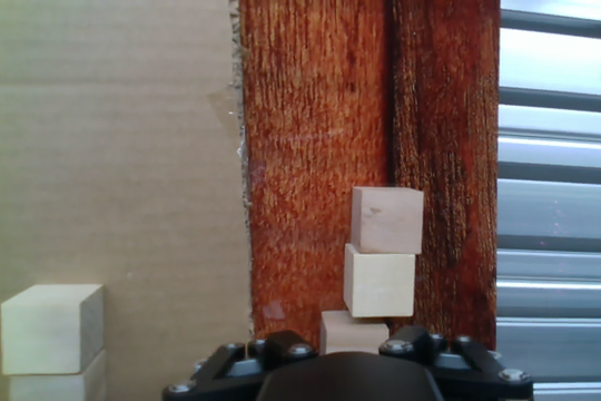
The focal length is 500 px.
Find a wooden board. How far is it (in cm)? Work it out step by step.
Location: (315, 65)
Edges: (249, 173), (387, 167)
Span in pixels = √((387 - 249)² + (173 - 167)²) = 138 px
Real span ≈ 7.1 cm
Distance from the camera = focal length × real span / span in pixels = 500 × 7.1 / 138 = 25.7 cm
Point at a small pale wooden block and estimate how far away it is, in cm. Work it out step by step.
Location: (387, 207)
Edges: (351, 218), (422, 222)
Span in pixels = √((422 - 351)² + (222 - 218)²) = 71 px
Real span ≈ 3.5 cm
Distance from the camera = focal length × real span / span in pixels = 500 × 3.5 / 71 = 24.6 cm
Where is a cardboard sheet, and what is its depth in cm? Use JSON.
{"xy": [122, 215], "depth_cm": 23.7}
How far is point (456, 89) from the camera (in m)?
0.265
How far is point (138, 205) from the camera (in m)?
0.238
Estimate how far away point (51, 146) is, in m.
0.229
